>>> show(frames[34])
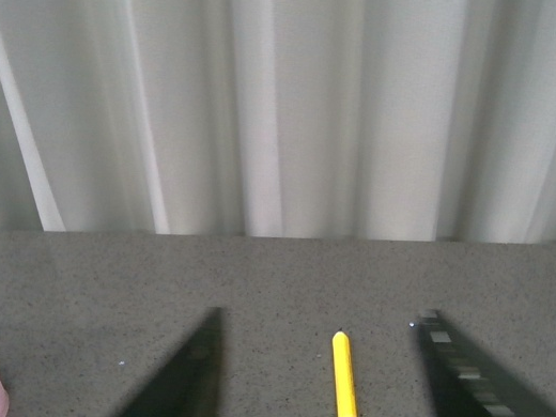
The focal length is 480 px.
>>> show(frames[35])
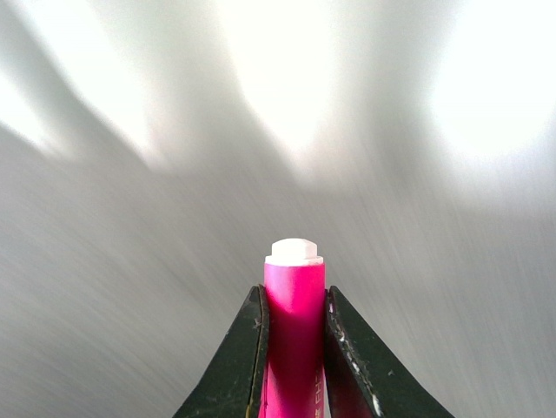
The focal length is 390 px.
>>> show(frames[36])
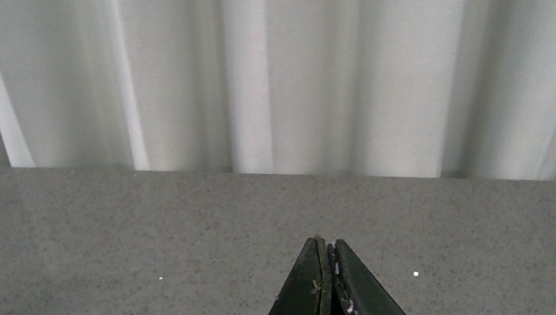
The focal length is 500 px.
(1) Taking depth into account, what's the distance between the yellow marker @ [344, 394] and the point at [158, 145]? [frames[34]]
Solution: 35.0 centimetres
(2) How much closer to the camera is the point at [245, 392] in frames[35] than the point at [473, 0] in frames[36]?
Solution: 43.8 centimetres
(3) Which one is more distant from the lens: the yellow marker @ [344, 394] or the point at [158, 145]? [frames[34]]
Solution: The point at [158, 145]
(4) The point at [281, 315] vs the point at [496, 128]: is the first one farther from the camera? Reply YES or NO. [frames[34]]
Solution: NO
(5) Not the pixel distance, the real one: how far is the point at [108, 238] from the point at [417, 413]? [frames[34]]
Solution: 44.0 centimetres
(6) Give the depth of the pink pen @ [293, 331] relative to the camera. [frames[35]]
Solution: 8.8 centimetres
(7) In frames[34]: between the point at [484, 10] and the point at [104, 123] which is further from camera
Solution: The point at [104, 123]
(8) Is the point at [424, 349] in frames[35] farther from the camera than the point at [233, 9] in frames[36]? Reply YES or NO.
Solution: NO
